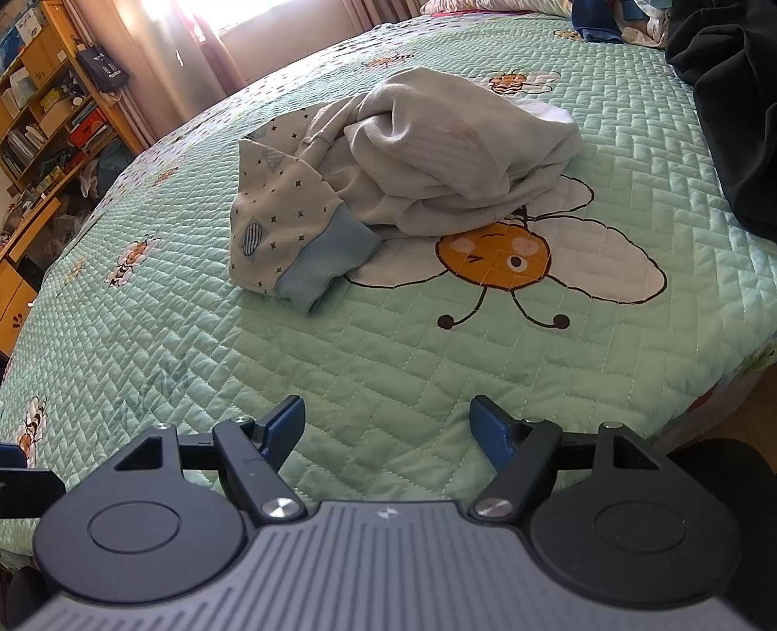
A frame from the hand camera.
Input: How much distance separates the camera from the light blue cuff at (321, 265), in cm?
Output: ~22.0 cm
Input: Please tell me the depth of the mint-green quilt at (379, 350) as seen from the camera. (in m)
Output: ~0.189 m
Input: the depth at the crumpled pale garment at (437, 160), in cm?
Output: ~17.7 cm
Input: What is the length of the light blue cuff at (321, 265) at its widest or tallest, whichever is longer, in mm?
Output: ~67 mm
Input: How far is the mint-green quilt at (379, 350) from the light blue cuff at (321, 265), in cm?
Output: ~6.9 cm
